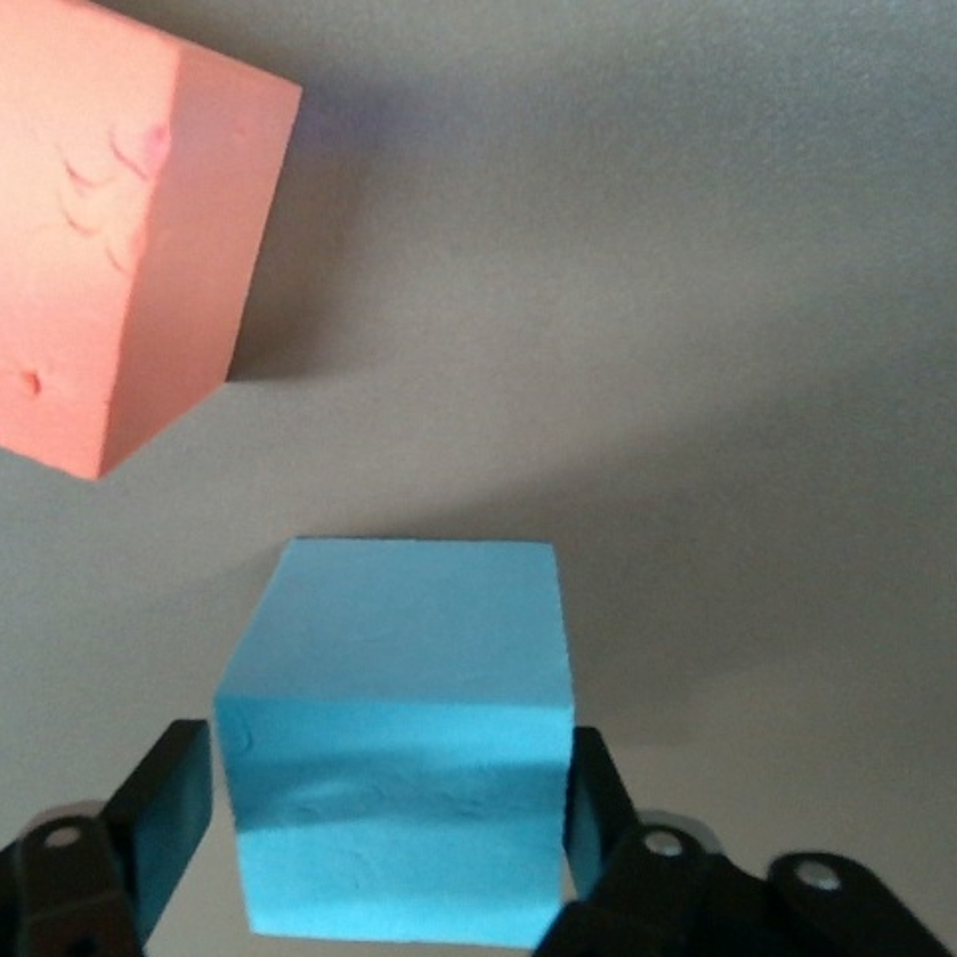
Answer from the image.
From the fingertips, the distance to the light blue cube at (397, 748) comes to 4 centimeters.
